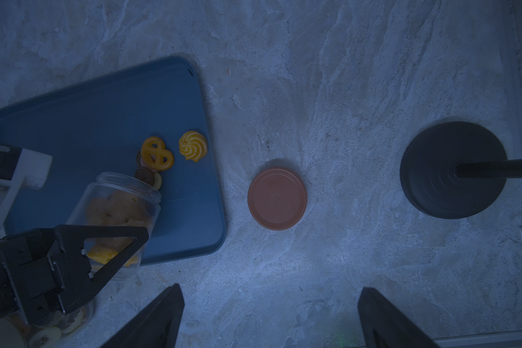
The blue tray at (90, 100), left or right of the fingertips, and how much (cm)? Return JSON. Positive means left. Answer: {"left_cm": 28.2}
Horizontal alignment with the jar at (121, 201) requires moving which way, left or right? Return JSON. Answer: {"result": "left"}
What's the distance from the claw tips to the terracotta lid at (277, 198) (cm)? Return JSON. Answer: {"result_cm": 17.6}
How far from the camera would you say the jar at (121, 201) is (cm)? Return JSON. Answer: {"result_cm": 23.9}
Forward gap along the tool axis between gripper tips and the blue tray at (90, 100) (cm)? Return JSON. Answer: {"result_cm": 26.3}
